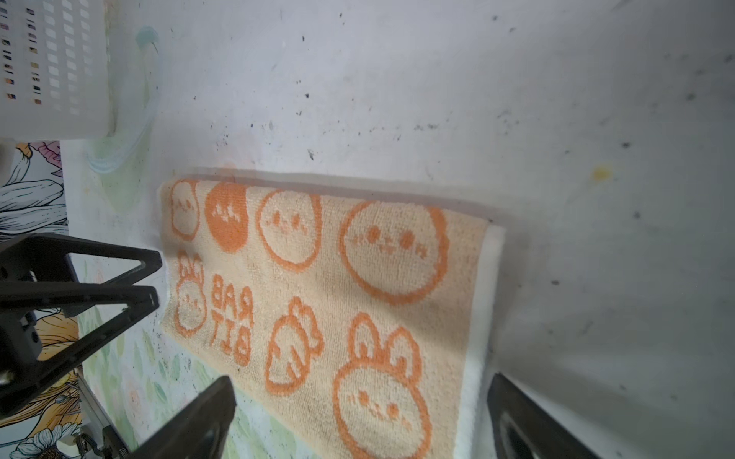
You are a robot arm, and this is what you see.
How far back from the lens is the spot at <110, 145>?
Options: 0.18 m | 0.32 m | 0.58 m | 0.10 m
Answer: 0.32 m
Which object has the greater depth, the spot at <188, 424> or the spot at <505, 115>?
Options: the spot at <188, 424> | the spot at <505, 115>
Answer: the spot at <505, 115>
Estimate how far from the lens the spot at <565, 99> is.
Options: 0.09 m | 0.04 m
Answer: 0.09 m
